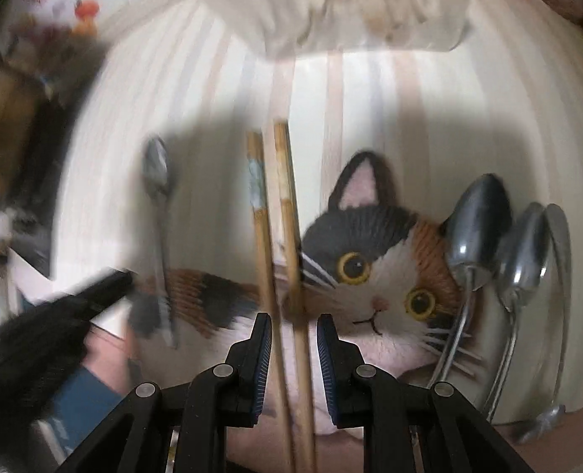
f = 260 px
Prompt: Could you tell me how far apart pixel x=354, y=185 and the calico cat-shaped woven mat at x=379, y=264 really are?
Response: About 36 mm

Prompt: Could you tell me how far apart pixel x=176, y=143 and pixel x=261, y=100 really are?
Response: About 64 mm

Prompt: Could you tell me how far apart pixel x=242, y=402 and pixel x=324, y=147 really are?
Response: About 110 mm

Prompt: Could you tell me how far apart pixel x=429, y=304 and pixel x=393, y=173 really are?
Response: About 58 mm

